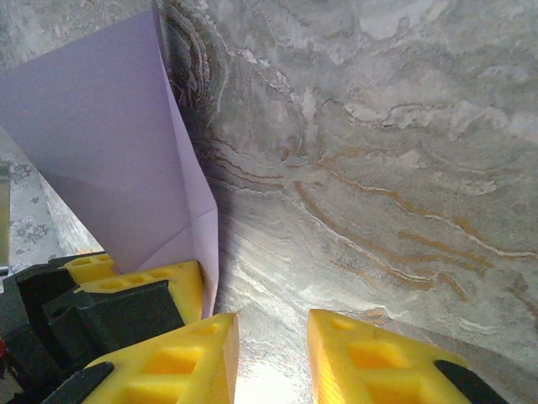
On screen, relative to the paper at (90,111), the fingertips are lower.
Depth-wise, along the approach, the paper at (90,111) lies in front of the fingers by 8 centimeters.
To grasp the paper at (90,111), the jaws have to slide left.
